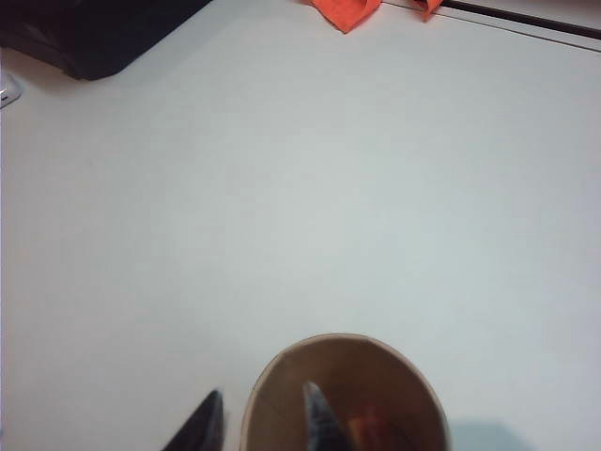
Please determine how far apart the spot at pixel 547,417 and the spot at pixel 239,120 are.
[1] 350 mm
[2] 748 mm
1
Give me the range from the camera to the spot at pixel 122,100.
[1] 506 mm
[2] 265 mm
1
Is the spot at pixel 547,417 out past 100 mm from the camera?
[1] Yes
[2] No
1
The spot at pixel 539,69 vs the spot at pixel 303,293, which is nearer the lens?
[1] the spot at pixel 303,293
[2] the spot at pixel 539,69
1
